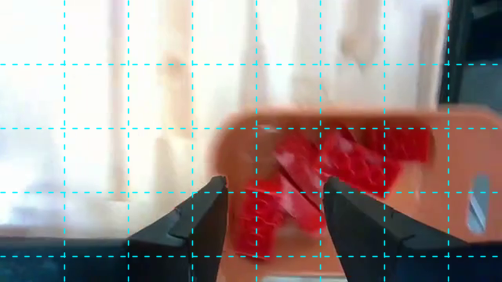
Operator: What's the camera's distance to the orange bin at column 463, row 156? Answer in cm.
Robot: 19.1
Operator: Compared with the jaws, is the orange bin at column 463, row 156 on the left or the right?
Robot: right
